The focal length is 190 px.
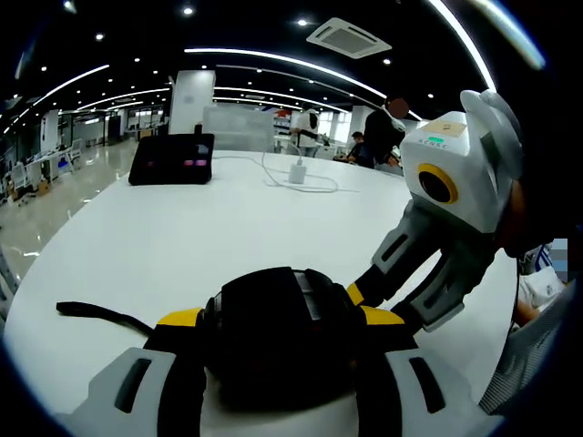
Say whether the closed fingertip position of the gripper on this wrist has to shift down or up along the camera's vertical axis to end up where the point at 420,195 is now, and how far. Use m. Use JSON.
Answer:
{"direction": "up", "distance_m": 0.076}

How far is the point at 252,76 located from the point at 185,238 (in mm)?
5704

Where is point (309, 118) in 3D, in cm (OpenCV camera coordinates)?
(30.5, -141.8, 239.3)

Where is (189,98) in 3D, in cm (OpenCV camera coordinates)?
(-231.0, -288.7, 343.8)

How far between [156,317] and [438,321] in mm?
215

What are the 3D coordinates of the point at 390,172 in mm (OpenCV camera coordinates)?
(818, -388, 1343)

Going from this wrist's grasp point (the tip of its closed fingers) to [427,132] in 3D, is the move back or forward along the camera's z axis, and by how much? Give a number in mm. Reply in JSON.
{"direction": "back", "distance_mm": 38}

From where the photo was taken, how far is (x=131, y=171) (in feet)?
1.23

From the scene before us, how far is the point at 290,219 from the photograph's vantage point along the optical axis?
13.26 inches

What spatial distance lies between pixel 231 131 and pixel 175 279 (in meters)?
1.08

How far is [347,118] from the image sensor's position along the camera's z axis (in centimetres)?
531.9

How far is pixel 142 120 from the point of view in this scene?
3.64 m

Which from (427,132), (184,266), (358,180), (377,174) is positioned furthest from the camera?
(377,174)

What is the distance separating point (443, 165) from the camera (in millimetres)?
68

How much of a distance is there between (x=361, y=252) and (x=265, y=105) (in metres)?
6.04

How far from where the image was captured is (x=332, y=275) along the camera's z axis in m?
0.22

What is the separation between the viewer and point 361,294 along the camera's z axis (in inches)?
5.43

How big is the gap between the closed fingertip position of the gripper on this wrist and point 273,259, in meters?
0.12

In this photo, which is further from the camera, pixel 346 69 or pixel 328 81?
pixel 328 81

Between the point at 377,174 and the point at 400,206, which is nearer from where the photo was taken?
the point at 400,206

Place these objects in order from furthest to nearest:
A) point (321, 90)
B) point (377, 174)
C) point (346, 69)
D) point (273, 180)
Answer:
point (321, 90) > point (346, 69) > point (377, 174) > point (273, 180)

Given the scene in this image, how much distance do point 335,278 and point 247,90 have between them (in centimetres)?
627.0

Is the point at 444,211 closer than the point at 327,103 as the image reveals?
Yes

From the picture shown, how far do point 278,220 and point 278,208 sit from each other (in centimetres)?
5.6

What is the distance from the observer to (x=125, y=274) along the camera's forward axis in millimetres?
152

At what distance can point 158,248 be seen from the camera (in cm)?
20.7

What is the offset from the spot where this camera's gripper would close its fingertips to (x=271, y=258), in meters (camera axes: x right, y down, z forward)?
(-0.024, -0.013, 0.119)
